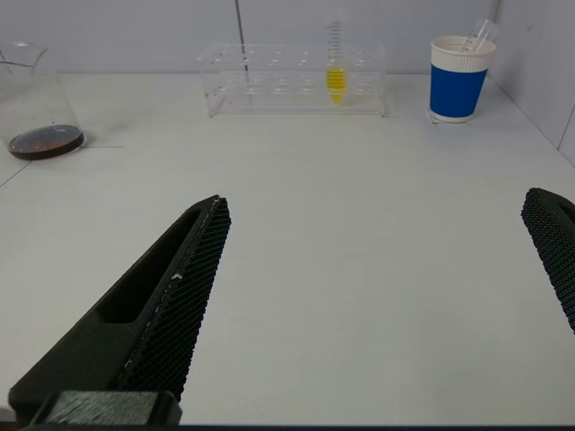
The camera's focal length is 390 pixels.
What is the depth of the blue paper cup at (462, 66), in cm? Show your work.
Real size ≈ 10.9 cm
Endpoints: (460, 122), (464, 36)
Size in pixels = √((464 - 460)² + (122 - 36)²) = 86 px
Depth = focal length × real size / size in pixels = 390 × 10.9 / 86 = 49.4 cm
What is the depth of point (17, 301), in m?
0.27
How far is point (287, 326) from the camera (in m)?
0.26
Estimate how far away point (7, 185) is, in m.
0.39
